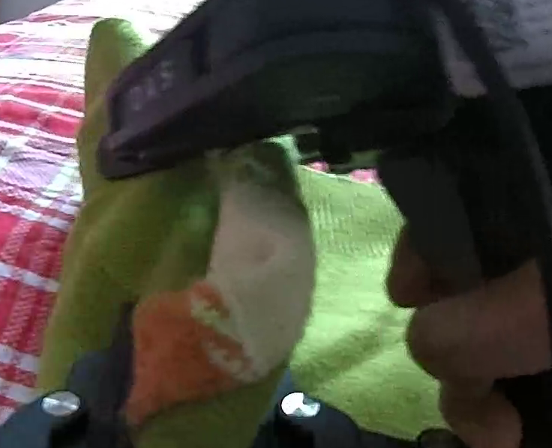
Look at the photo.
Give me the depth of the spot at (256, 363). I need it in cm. It's about 8.0 centimetres away.
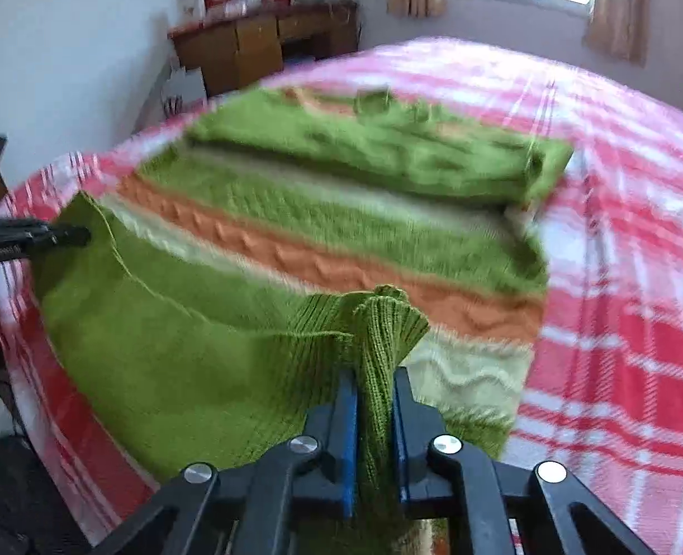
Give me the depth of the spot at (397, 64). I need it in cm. It's about 67.2 centimetres away.
